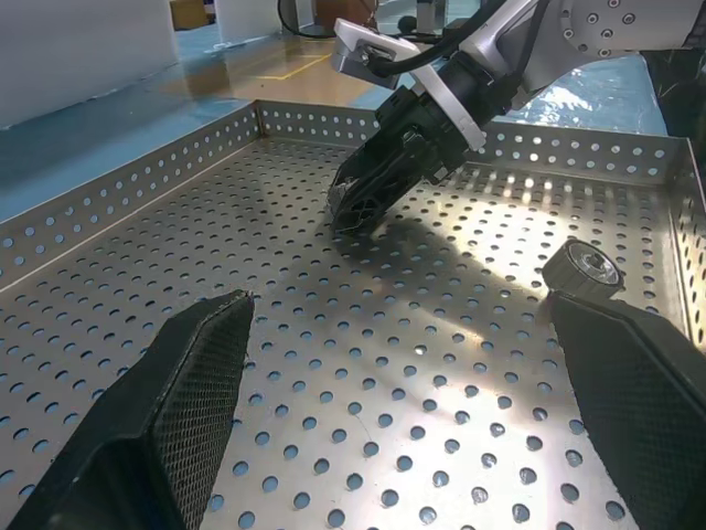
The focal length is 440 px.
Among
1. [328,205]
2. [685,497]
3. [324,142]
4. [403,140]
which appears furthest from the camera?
[324,142]

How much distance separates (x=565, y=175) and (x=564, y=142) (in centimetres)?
2.7

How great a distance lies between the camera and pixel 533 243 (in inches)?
11.12

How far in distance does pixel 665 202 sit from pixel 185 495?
0.362 metres

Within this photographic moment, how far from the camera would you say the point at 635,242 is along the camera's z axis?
27.8 cm

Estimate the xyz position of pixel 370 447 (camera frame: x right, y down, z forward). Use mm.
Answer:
(7, 78, 183)

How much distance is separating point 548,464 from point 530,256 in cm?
13.5

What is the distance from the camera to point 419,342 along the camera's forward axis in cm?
22.6

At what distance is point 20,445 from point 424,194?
0.965 feet

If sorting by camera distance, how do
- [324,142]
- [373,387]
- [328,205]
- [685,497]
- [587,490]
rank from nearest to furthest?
1. [685,497]
2. [587,490]
3. [373,387]
4. [328,205]
5. [324,142]

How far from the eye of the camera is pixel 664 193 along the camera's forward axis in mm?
319

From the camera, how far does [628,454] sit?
0.239 feet

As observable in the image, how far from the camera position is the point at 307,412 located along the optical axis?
0.195 meters

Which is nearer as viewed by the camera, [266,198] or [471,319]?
[471,319]

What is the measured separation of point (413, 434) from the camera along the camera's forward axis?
0.614 feet

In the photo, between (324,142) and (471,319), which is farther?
(324,142)

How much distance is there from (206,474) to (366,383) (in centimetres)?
14.1

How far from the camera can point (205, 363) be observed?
0.242ft

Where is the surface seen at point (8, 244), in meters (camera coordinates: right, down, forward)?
(-0.231, -0.014, 0.282)

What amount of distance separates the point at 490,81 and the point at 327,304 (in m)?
0.165

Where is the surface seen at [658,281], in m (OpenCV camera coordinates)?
(0.180, 0.009, 0.252)

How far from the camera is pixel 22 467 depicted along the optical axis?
0.185 m

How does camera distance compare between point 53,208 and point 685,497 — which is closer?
point 685,497
